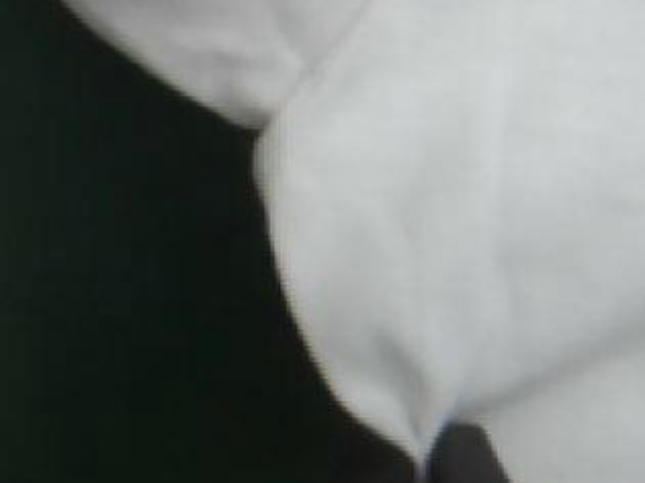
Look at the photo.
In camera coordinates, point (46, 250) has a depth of 0.154 m.
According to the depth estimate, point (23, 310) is 0.156 m from the camera.
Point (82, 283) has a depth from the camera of 0.156 m.
